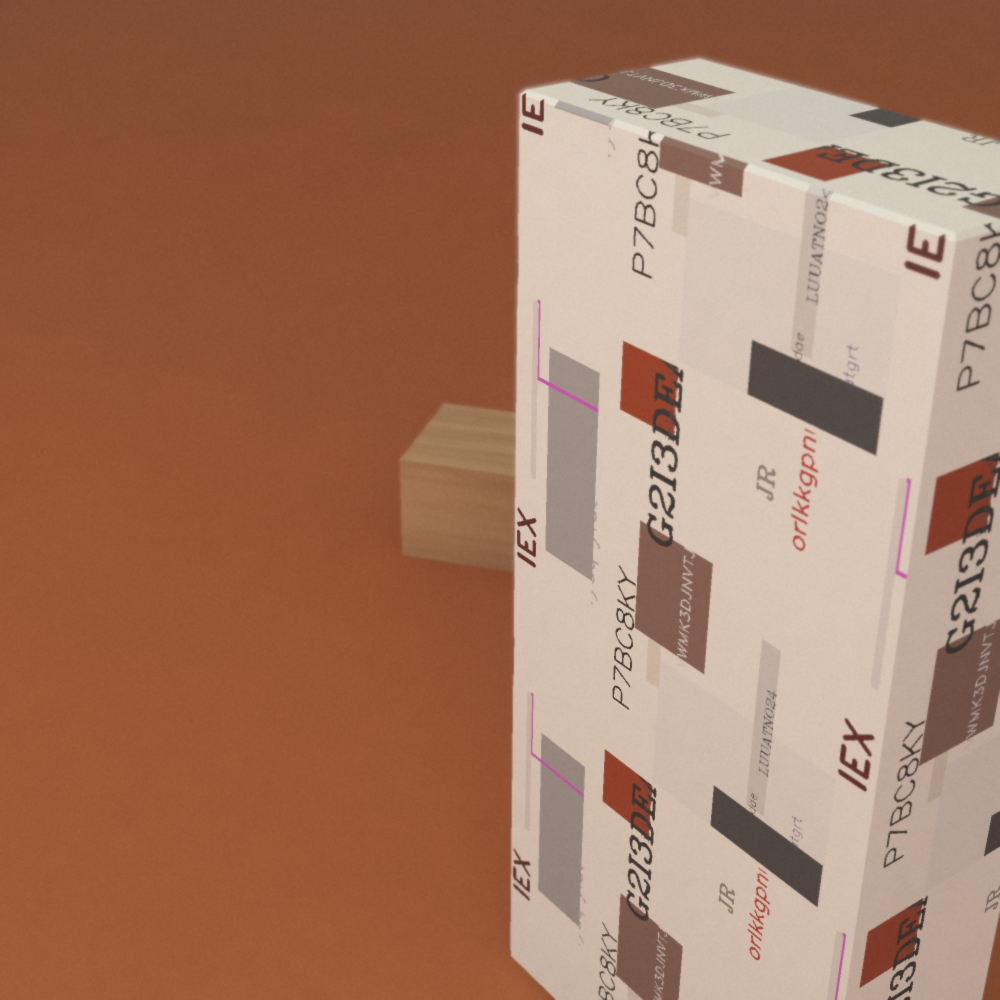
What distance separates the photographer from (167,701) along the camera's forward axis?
426 mm

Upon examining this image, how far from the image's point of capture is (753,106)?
0.247m

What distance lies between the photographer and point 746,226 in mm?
222

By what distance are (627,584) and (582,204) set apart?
6.4 centimetres

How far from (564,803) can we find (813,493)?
105mm

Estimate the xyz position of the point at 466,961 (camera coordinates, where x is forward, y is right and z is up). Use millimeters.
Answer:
(343, -7, -99)

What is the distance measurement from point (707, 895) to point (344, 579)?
0.225 metres

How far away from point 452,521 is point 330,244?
298 mm

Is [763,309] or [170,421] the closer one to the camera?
[763,309]

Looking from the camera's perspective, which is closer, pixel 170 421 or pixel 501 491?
pixel 501 491

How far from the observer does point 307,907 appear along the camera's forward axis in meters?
0.357

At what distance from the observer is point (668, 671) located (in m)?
0.267

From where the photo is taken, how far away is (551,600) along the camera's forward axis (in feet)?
0.953

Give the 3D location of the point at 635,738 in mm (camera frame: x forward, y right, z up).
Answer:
(281, 24, -42)

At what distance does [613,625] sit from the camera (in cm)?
27.6

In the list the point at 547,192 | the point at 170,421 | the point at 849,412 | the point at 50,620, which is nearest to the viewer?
the point at 849,412

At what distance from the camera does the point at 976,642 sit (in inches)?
9.23

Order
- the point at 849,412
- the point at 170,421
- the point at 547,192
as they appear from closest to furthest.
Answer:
the point at 849,412 < the point at 547,192 < the point at 170,421

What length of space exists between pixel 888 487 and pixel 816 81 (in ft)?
2.846

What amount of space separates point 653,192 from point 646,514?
0.175 ft

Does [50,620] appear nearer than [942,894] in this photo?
No

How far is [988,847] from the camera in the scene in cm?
26.3

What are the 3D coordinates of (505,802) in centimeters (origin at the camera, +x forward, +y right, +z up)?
(39.0, 0.1, -7.4)
